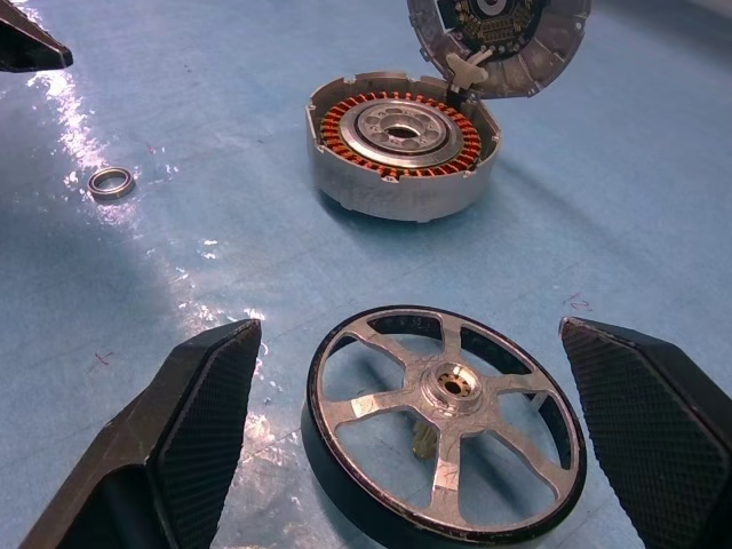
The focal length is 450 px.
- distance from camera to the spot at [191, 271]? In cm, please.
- It's about 20.2 centimeters away.
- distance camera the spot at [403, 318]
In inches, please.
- 6.8 inches.
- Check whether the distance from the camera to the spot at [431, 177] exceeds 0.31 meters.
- No
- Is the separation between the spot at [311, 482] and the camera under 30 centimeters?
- Yes
